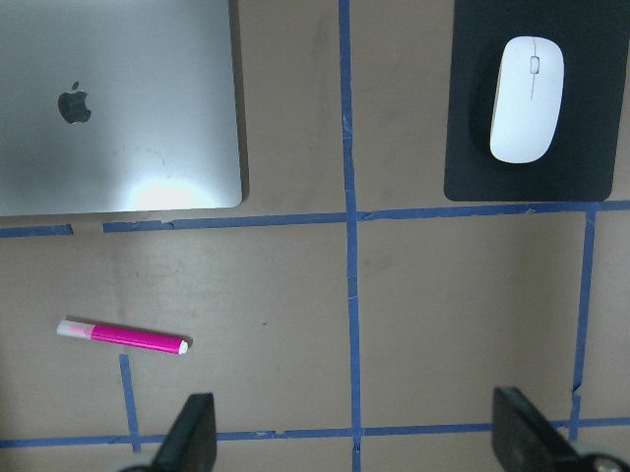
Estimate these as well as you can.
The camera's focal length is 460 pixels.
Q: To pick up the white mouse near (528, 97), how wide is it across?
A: Maybe 2.3 inches.
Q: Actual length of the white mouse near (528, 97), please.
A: Roughly 4.4 inches.
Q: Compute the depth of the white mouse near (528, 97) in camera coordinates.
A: Somewhere near 16.3 inches.
